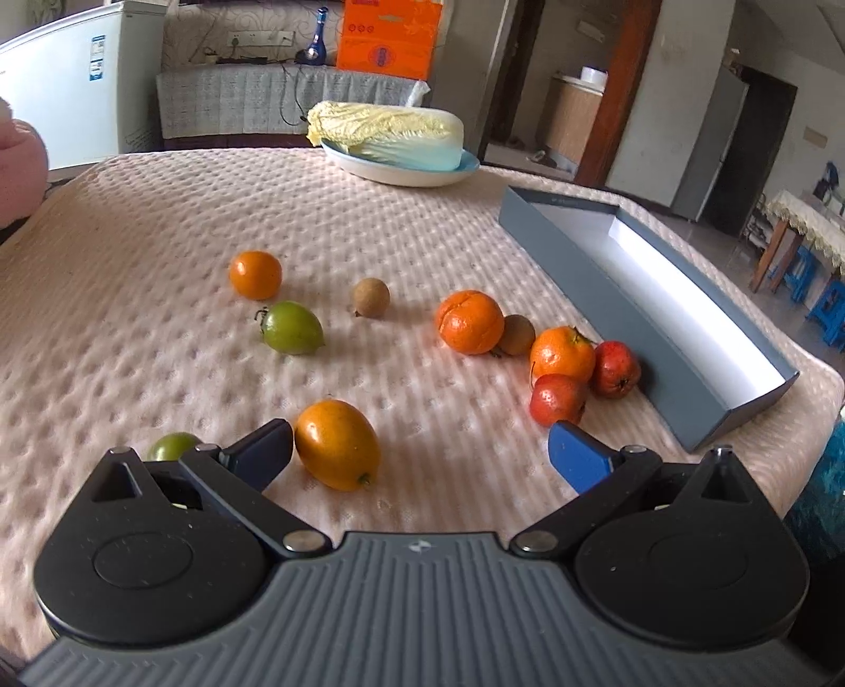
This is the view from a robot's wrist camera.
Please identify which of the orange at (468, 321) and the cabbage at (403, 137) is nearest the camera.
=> the orange
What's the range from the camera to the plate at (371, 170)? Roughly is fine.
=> 16 in
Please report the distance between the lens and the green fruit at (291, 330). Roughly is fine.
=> 8 in
